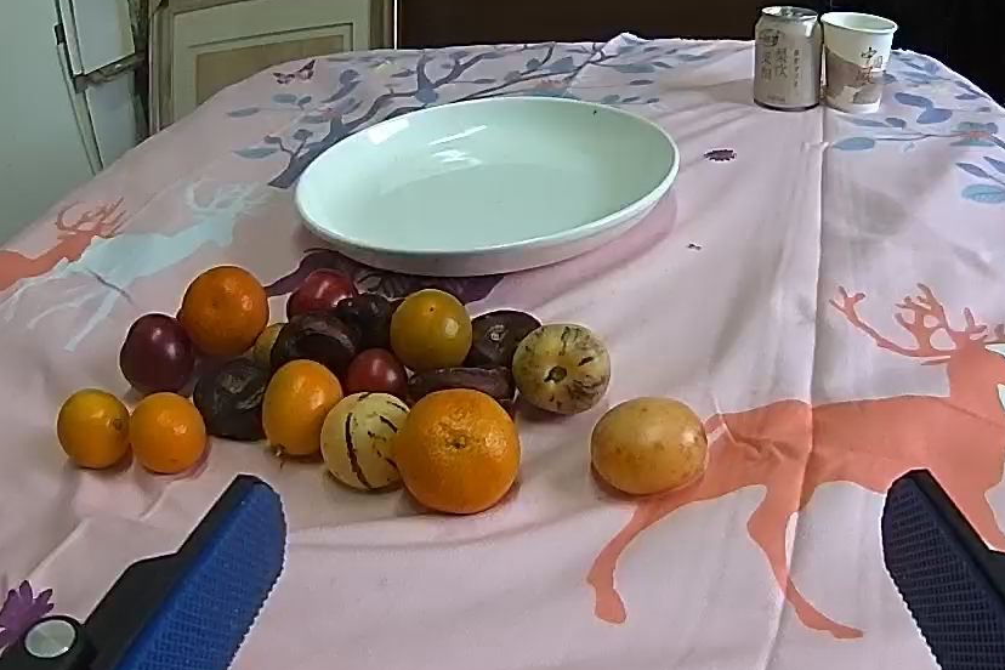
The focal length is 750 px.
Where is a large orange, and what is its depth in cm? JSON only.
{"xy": [456, 453], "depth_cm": 25.7}
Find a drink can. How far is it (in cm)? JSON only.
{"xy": [787, 32], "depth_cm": 64.3}
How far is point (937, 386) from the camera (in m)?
0.32
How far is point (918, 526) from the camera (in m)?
0.09
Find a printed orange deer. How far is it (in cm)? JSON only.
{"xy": [787, 448], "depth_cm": 29.1}
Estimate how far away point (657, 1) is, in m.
1.40
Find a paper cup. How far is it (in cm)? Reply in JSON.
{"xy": [855, 37], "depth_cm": 62.1}
